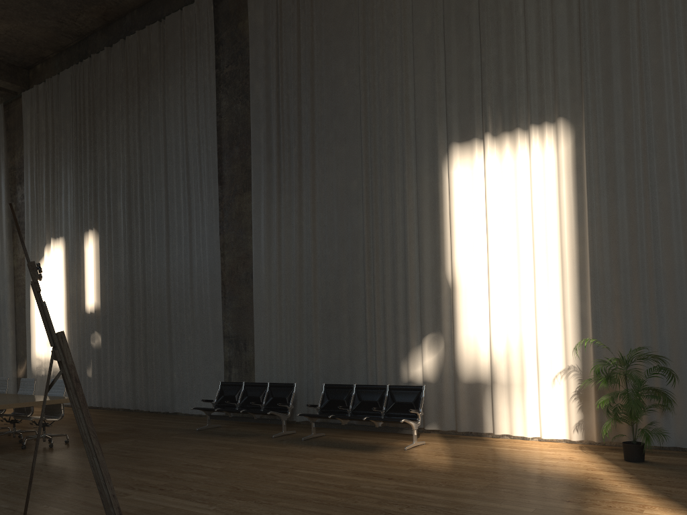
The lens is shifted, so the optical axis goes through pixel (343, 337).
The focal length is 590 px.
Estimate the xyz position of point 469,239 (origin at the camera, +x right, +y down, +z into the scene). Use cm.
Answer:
(188, -147, 880)

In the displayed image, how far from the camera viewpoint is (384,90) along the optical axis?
963 centimetres

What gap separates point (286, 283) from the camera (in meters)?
10.8

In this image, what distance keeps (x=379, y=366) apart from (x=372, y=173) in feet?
10.4

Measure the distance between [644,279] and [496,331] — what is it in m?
2.02

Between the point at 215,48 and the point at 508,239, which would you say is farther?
the point at 215,48

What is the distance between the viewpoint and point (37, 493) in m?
6.08

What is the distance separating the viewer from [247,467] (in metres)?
7.12

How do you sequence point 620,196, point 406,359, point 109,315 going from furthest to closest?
point 109,315 → point 406,359 → point 620,196

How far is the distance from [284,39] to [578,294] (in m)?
7.10

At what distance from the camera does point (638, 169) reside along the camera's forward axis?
24.5 ft

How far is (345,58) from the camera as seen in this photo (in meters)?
10.1

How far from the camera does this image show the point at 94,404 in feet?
47.3

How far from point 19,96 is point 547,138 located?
15.4m

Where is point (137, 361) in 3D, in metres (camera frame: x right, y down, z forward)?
(-4.68, 0.56, 13.42)

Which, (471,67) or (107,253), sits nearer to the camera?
(471,67)

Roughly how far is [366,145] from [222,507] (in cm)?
667

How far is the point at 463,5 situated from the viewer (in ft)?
29.0

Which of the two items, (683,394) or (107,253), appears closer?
(683,394)

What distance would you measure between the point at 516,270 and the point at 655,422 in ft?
8.78

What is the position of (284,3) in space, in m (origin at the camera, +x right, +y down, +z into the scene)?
(-1.09, -6.14, 10.84)

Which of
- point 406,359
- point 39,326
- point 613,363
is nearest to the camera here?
point 613,363

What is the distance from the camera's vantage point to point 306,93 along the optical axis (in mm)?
10609
